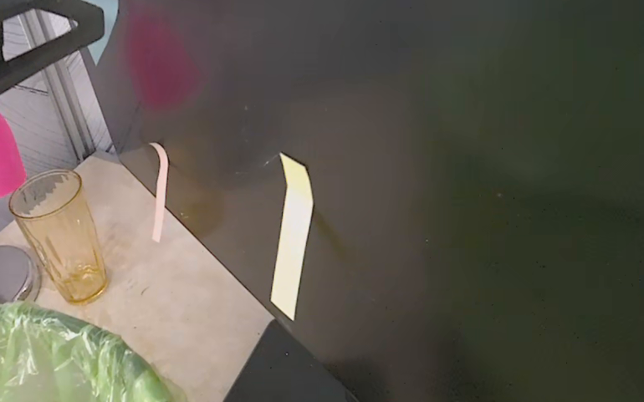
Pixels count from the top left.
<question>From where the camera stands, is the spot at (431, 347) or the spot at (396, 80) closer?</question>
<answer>The spot at (396, 80)</answer>
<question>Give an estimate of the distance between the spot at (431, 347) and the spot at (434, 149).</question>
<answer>About 81 mm</answer>
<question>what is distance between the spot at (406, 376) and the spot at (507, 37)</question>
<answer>About 151 mm</answer>
